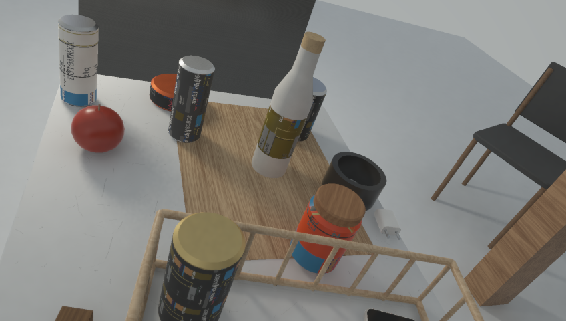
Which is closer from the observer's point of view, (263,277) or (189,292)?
(189,292)

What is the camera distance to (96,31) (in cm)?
58.3

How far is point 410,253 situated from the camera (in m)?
0.46

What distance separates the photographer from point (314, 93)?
0.69 m

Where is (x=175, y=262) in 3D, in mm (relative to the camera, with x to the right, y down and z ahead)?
(-94, 89, 344)

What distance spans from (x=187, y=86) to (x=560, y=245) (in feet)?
5.19

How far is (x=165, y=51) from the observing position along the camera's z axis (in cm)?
100.9

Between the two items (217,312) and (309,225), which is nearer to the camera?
(217,312)

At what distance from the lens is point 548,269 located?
207.8 cm

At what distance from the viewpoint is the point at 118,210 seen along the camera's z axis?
50.1 cm

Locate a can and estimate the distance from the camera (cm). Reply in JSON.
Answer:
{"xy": [78, 59], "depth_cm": 58.8}

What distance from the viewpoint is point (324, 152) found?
0.75 meters

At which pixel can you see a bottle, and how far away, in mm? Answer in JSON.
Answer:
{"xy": [288, 111], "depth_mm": 570}

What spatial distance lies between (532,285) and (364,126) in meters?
1.34

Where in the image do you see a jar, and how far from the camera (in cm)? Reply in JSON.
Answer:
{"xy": [328, 221], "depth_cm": 46.2}

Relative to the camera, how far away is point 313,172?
2.266 feet

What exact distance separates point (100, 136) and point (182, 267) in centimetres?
28.2

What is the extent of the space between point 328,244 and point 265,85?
779mm

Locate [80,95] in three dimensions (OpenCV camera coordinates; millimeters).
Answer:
(-320, -103, 624)

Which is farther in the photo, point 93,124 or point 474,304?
point 93,124
